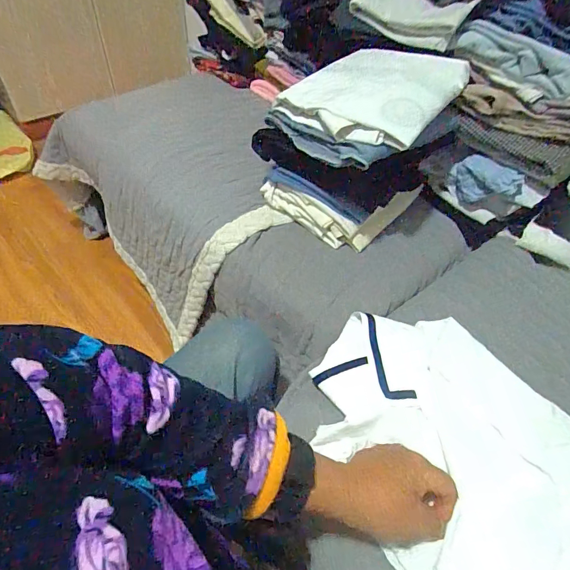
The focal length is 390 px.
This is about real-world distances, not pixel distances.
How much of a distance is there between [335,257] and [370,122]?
0.647 feet

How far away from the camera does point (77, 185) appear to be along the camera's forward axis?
1105mm

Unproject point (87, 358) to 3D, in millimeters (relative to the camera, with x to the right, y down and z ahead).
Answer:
(-117, 44, 234)

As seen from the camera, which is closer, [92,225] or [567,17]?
[567,17]

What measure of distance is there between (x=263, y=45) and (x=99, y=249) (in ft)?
2.478

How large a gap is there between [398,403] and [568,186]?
1.513 ft

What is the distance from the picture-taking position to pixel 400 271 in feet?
1.996

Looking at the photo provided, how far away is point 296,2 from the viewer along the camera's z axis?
82.0 centimetres

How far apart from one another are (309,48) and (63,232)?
92.2 cm

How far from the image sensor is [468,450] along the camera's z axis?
40.0 cm

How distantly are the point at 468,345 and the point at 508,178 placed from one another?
31.2 cm

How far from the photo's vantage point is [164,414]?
252 millimetres

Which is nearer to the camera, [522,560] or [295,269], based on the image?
[522,560]

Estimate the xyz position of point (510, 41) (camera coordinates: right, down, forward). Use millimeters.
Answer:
(325, -350, 568)

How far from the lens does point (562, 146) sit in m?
0.588

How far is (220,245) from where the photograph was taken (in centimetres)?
64.5

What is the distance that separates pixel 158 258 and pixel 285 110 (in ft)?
1.298

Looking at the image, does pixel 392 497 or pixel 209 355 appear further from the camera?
pixel 209 355

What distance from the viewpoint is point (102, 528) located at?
0.584 feet

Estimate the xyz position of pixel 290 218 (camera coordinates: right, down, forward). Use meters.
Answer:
(0.009, -0.110, 0.655)

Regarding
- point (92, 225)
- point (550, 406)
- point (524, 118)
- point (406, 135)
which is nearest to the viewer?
point (550, 406)

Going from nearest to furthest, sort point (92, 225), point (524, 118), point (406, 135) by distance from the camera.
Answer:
1. point (406, 135)
2. point (524, 118)
3. point (92, 225)

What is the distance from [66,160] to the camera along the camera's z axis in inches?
40.13
